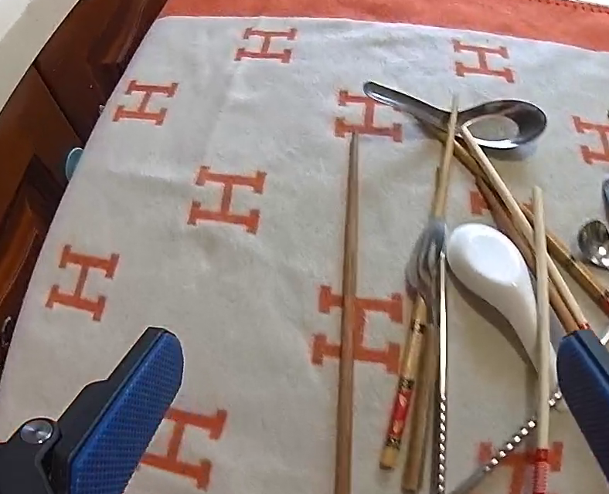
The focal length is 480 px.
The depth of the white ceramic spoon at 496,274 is 9.3 inches.
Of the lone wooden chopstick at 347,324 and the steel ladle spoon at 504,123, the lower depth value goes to the lone wooden chopstick.
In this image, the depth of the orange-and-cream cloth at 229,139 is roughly 12.5 inches.
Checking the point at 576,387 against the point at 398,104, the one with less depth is the point at 576,387.
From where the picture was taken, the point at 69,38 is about 14.1 inches away.
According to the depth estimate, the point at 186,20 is 15.2 inches from the camera.
